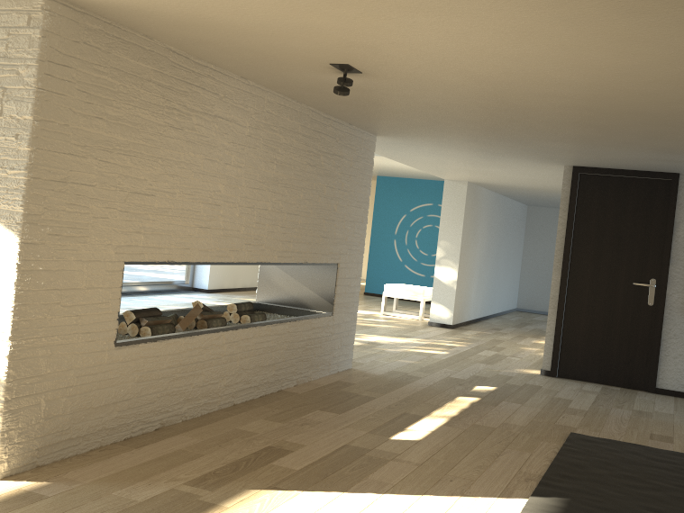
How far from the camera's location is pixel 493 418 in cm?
528

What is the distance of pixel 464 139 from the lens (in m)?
6.21

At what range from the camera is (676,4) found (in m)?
2.44

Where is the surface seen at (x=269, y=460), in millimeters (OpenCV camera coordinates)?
(-345, 982, 3883)

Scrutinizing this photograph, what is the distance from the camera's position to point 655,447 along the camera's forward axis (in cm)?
491

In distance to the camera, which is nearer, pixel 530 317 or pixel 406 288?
pixel 406 288

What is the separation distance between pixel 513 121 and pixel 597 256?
259cm

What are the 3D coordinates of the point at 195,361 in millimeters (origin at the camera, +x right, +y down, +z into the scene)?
(-813, 582, 4484)

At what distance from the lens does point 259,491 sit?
135 inches

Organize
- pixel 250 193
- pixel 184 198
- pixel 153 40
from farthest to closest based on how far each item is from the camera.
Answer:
pixel 250 193
pixel 184 198
pixel 153 40

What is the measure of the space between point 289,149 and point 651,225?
3.58 metres

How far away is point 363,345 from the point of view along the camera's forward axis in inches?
320

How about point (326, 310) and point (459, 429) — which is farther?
point (326, 310)

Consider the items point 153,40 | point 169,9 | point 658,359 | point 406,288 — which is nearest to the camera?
point 169,9

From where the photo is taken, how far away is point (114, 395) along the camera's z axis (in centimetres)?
387

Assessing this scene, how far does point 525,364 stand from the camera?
7.90m

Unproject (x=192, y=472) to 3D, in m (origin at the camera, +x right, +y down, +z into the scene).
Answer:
(-0.66, 0.96, 3.59)

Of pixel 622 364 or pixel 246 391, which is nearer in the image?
pixel 246 391

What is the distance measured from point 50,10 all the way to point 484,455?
3047 millimetres

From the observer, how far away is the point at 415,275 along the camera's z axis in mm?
14240

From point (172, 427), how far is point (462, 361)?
3993mm

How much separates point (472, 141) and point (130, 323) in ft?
10.2

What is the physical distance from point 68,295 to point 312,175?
2402 millimetres
